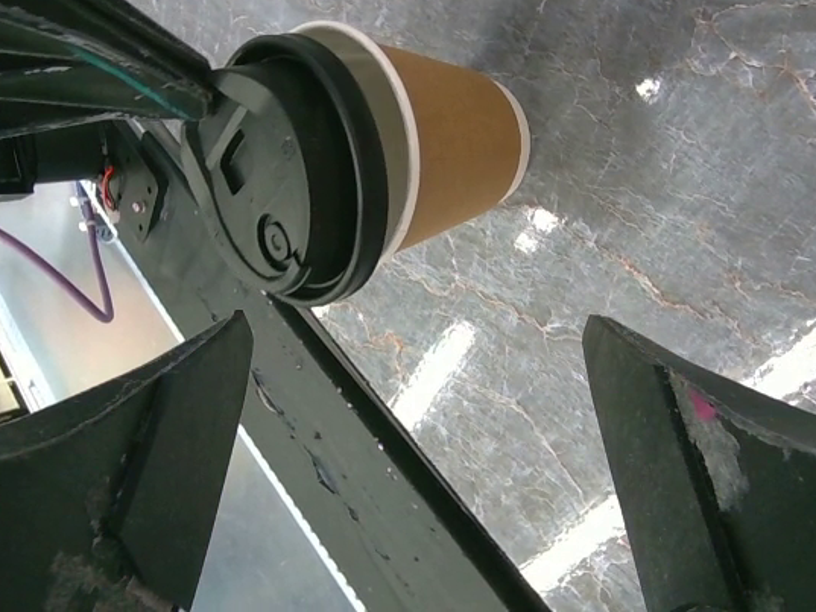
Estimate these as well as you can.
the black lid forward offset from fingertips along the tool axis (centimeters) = 4.8
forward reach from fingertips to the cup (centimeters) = 7.8
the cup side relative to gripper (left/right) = right
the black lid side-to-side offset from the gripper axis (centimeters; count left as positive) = 3.8
